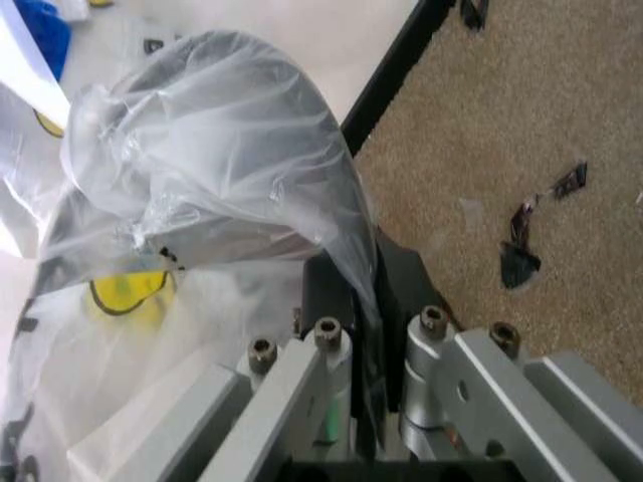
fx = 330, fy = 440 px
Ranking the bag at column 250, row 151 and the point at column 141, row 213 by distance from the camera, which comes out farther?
the point at column 141, row 213
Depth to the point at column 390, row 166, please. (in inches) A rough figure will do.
19 in
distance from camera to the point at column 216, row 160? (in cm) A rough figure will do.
13 cm
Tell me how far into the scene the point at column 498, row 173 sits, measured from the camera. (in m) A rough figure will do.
0.38 m
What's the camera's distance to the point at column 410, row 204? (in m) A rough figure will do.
0.45 m
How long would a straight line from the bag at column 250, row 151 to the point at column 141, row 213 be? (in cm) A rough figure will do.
6 cm
